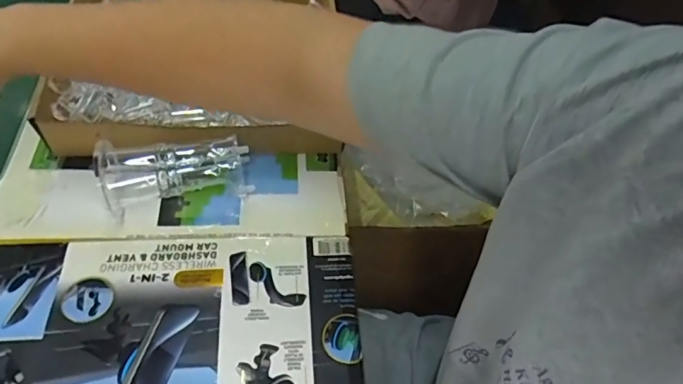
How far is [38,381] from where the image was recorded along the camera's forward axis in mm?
374

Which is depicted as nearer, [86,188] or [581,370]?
[581,370]

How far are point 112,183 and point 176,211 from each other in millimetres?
63

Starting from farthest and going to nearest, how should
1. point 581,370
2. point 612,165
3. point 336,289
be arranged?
point 336,289 → point 581,370 → point 612,165

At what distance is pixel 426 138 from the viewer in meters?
0.290

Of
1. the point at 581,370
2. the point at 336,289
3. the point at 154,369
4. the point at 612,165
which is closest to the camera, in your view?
the point at 612,165

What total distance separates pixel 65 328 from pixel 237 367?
14.4cm

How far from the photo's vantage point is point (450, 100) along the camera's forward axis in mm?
270

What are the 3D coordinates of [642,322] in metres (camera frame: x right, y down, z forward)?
(0.144, 0.062, 0.232)

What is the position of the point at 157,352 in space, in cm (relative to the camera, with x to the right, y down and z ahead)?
(-15.0, 13.1, 39.5)

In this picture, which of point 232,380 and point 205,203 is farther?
point 205,203

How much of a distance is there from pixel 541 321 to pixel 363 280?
0.378 meters

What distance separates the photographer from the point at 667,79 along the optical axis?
211 mm

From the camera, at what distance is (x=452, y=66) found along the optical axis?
27.7 cm

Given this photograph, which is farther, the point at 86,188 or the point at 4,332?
the point at 86,188

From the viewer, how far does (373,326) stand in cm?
57.2

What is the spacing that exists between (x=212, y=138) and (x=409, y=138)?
24.9 centimetres

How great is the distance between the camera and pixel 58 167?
1.612ft

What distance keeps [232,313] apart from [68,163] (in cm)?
23.9

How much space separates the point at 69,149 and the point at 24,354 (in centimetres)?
20.0

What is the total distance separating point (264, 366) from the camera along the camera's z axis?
15.65 inches

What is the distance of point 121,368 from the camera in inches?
15.19

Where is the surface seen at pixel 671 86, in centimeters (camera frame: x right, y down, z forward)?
(14.2, -4.5, 20.8)
